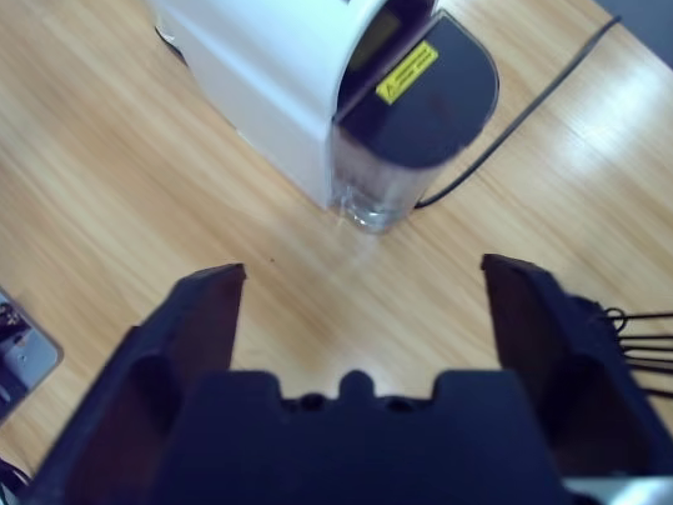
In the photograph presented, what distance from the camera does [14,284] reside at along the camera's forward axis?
365 millimetres

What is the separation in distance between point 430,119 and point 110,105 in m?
0.35

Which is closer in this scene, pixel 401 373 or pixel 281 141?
pixel 281 141

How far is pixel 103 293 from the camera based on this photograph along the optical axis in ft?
1.20

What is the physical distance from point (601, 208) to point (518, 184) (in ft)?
0.32

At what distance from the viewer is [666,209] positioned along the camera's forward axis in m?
0.40

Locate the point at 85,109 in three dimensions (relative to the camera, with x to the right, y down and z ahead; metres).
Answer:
(-0.258, -0.146, 0.404)

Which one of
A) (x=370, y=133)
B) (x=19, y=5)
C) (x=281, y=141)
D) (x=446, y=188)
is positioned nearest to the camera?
(x=370, y=133)

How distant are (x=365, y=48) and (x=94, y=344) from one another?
1.137ft

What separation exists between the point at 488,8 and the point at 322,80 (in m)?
0.36

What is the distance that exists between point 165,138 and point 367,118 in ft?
0.86

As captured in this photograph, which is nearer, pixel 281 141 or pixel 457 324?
pixel 281 141

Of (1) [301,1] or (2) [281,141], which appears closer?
(1) [301,1]

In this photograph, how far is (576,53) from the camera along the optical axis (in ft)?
1.44

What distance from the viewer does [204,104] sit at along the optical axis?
410 mm

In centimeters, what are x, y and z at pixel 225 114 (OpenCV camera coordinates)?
(-11.2, -13.9, 39.4)

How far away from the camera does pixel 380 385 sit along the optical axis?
35.5cm

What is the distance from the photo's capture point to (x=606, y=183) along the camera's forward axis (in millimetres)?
405

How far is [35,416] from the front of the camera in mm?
342

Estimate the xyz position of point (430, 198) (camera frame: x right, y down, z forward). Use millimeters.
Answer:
(99, -57, 392)

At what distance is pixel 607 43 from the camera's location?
0.44 m

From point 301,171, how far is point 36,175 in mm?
272

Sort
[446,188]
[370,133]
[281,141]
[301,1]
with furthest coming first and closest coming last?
[446,188] → [281,141] → [370,133] → [301,1]
